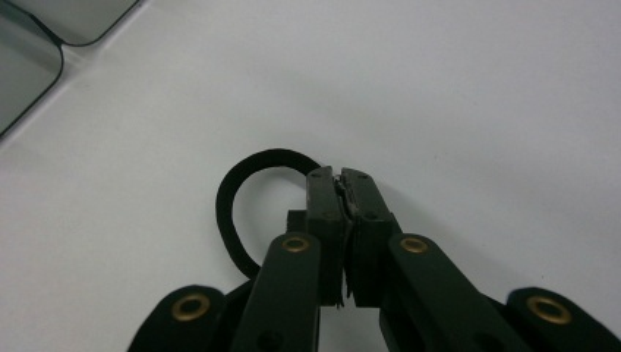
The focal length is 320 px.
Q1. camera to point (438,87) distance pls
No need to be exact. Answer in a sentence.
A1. It's 13 centimetres away.

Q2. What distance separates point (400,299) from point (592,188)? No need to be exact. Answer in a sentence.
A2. It comes to 10 centimetres.

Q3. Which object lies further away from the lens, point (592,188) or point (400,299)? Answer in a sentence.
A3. Point (592,188) is the more distant one.

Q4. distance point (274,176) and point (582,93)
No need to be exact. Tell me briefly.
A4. approx 13 centimetres

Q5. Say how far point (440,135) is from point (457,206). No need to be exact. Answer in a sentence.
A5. That's roughly 3 centimetres.

